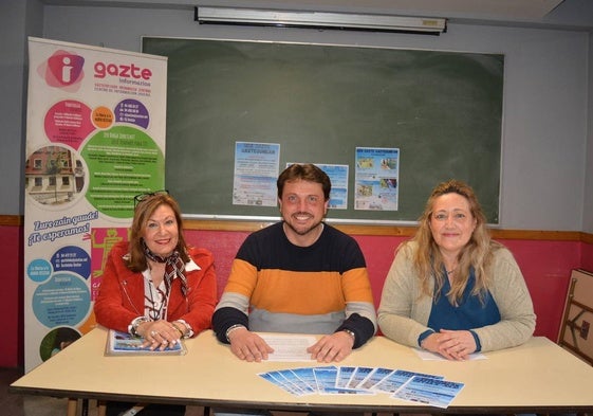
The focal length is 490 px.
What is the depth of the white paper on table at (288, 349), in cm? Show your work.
Endpoints: (260, 335), (316, 337)
Real span ≈ 20.8 cm
Apparent span = √((316 − 260)² + (337 − 335)²) = 56 px
Depth = focal length × real span / apparent span = 490 × 20.8 / 56 = 182.0 cm
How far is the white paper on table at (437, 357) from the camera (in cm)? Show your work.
Endpoints: (416, 354), (486, 358)
Real span ≈ 24.9 cm
Apparent span = √((486 − 416)² + (358 − 354)²) = 70 px
Depth = focal length × real span / apparent span = 490 × 24.9 / 70 = 174.3 cm
